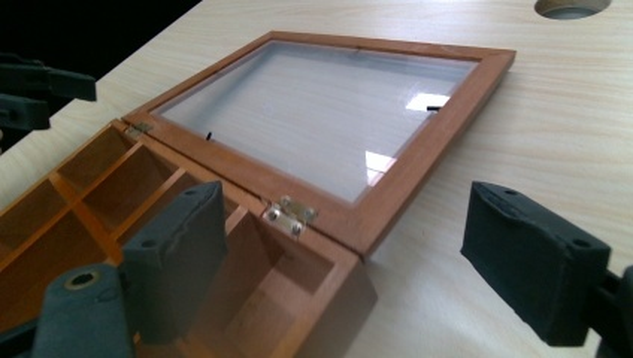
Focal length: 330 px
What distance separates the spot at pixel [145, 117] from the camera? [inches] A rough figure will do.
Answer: 11 inches.
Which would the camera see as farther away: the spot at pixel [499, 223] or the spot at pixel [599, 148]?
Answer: The spot at pixel [599, 148].
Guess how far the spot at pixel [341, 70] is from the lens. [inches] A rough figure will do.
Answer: 12 inches.
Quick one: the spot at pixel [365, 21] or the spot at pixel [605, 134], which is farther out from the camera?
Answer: The spot at pixel [365, 21].
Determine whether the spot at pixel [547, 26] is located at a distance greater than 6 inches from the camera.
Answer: Yes.
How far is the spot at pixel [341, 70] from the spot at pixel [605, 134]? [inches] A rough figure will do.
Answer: 8 inches.
